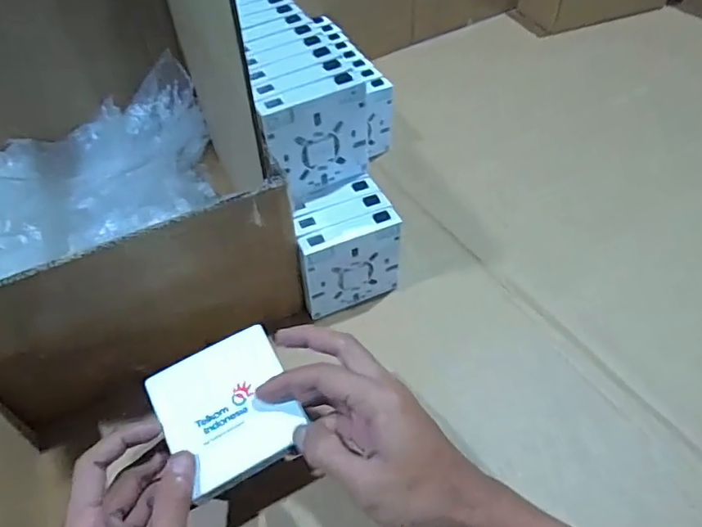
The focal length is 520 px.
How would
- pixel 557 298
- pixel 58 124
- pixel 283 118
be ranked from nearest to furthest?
pixel 283 118 → pixel 557 298 → pixel 58 124

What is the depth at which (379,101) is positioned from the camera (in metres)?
0.562

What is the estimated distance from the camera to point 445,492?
29.4cm

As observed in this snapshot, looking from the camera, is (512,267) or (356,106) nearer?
(356,106)

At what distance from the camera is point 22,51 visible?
0.481 m

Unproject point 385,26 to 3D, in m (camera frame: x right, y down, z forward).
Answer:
(0.050, -0.341, 0.753)

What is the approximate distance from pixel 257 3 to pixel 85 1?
168 millimetres

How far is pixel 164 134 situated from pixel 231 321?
0.238 metres

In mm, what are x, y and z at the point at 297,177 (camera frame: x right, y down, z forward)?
(-44, -70, 428)

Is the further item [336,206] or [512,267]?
[512,267]

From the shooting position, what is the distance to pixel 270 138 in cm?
38.9

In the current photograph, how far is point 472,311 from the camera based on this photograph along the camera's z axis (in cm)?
47.8

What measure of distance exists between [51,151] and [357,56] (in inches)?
13.32

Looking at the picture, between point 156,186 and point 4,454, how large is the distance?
24.8 centimetres

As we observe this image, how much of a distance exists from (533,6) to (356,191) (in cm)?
55.2

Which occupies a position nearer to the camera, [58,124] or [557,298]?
[557,298]

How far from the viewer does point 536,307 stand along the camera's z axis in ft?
1.537

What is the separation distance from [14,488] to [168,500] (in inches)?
4.93

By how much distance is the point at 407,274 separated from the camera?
50.3 centimetres

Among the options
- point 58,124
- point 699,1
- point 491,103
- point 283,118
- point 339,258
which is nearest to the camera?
point 283,118

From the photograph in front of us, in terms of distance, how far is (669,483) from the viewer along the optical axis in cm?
37.1

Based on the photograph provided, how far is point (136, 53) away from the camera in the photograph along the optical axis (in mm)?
548

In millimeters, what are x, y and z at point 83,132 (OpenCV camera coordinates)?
(-279, -137, 546)
